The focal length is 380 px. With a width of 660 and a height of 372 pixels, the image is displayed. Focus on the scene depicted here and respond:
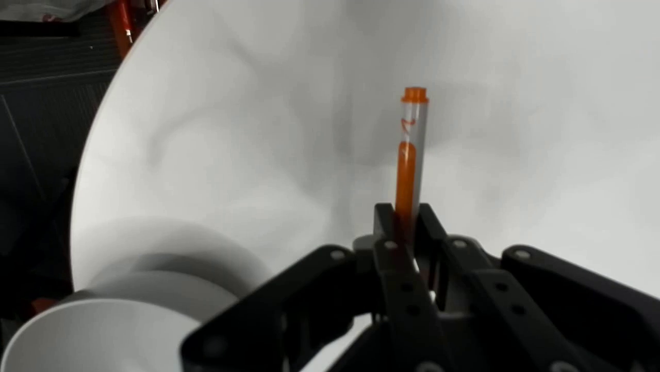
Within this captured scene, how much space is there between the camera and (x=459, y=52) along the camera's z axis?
0.204 m

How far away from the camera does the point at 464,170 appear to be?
0.229 metres

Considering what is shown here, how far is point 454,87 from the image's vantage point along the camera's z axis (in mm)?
211

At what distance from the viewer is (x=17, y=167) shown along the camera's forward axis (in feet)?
3.543

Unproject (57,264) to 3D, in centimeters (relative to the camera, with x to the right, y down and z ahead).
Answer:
(-86.7, 24.3, 119.1)

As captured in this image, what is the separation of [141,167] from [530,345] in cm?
23.7

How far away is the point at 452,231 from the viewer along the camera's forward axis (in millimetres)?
245

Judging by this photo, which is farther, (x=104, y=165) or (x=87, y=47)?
(x=87, y=47)

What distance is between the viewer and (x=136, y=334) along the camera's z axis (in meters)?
0.284

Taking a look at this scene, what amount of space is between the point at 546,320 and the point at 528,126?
0.160 metres

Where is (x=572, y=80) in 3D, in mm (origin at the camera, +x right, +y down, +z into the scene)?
(129, -58, 205)

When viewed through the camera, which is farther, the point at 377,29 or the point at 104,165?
the point at 104,165

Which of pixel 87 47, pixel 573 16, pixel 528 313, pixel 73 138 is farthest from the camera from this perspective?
pixel 73 138

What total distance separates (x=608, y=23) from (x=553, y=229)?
0.119 m

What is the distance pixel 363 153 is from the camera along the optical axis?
229mm

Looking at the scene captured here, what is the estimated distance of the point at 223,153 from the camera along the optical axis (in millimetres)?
235

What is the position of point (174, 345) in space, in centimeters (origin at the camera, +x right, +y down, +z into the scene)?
(-12.3, 12.2, 29.2)

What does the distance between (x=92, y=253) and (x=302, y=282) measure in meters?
0.234

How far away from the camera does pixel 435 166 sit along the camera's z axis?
229 millimetres

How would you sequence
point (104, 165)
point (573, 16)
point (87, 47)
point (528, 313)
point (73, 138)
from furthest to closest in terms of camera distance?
point (73, 138) > point (87, 47) > point (104, 165) > point (573, 16) > point (528, 313)

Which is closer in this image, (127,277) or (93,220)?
(127,277)

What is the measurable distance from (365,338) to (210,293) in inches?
6.30

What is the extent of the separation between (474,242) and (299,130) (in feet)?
0.426
